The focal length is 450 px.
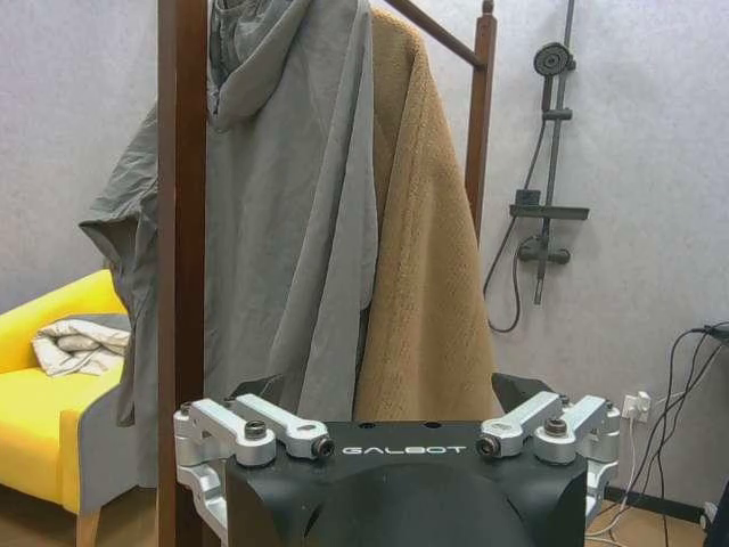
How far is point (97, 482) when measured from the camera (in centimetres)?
120.4

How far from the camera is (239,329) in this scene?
1.548ft

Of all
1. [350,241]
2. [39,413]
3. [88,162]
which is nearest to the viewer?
[350,241]

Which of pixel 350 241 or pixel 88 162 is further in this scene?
pixel 88 162

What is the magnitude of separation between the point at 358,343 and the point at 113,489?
3.934 feet

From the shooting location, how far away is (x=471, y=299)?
1.469 ft

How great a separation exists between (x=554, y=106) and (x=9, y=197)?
2.214 metres

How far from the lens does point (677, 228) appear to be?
1621 millimetres

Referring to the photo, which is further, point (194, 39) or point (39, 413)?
point (39, 413)

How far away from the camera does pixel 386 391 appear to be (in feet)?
1.333

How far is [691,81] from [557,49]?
1.656 feet

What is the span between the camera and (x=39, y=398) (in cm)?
139.1

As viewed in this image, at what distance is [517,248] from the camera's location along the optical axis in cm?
181.3

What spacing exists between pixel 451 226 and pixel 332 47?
0.201 m

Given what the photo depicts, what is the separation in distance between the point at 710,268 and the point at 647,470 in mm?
795

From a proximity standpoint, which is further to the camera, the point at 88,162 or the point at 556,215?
the point at 88,162

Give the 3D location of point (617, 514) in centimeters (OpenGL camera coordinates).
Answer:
(95.2, -88.9, -168.3)

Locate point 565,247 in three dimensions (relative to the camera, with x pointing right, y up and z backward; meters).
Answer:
(0.786, 0.126, -1.766)

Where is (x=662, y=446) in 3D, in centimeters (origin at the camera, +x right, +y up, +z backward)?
(112.0, -63.0, -168.3)

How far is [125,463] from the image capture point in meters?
1.277

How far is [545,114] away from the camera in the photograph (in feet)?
5.520

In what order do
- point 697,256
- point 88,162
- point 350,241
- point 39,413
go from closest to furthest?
point 350,241
point 39,413
point 697,256
point 88,162

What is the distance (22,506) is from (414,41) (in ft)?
6.206
